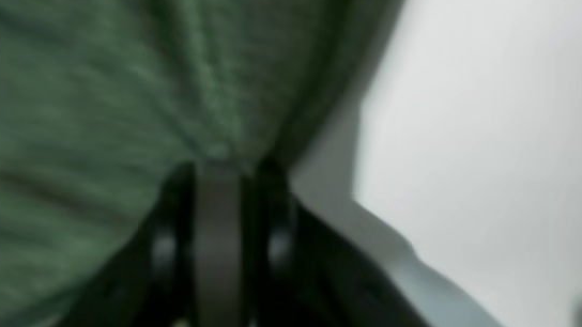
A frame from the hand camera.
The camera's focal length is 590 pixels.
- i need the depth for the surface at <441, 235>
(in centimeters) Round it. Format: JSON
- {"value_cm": 15}
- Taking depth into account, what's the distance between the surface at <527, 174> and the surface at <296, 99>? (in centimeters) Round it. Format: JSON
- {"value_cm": 6}
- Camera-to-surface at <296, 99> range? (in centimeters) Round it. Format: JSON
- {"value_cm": 14}
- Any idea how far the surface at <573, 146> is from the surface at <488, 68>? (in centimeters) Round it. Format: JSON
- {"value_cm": 3}
